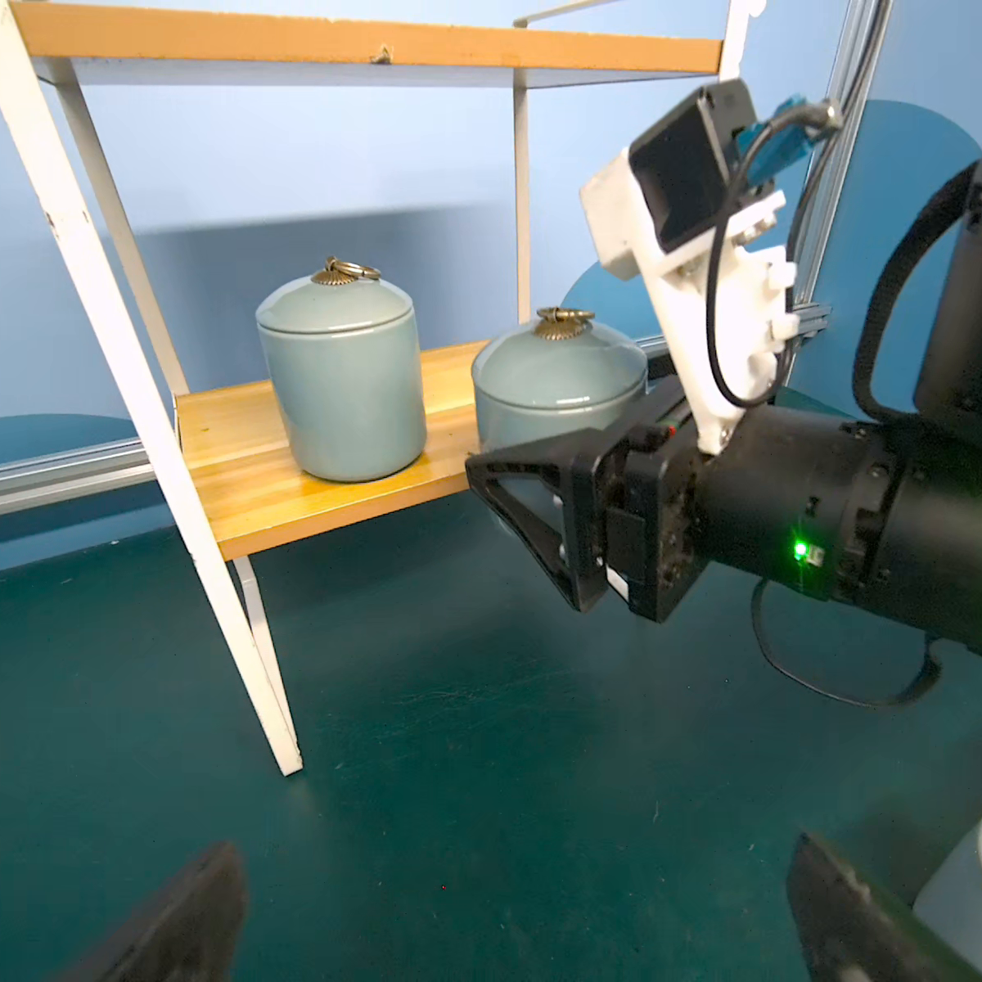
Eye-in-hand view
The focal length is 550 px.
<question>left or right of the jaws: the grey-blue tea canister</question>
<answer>right</answer>
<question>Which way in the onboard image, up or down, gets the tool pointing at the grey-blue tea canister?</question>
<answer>up</answer>
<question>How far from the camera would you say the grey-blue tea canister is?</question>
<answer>21.7 cm</answer>
